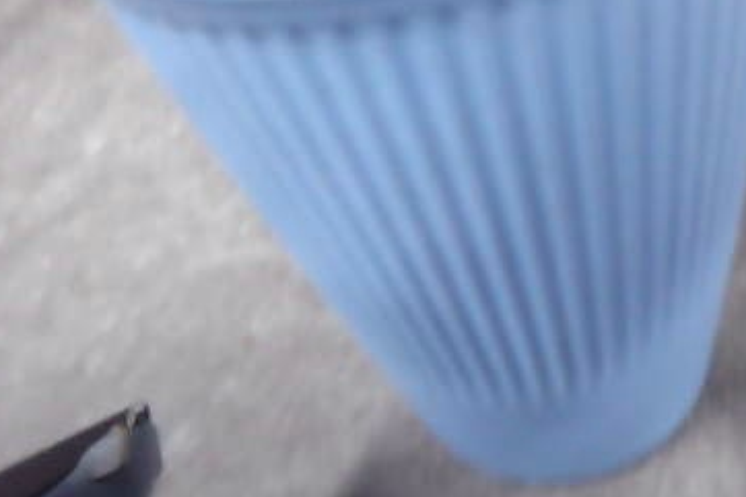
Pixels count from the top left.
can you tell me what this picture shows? it's a blurry close-up of a light blue ribbed cup over a pale grey surface, with a dark gripper tip poking in at the bottom left.
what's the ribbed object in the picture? it looks like a light blue cup with ridged sides.
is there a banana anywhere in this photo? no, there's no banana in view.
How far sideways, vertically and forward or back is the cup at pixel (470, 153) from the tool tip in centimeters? 0.1 to the left, 5.0 up and 3.4 back
